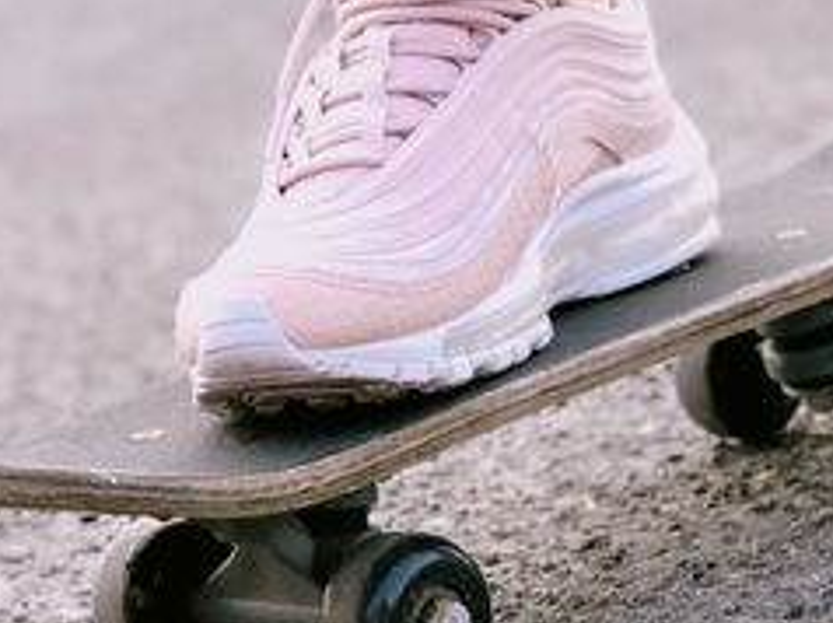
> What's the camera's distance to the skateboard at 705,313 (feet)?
5.4
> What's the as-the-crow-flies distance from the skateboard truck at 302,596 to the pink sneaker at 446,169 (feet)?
0.6
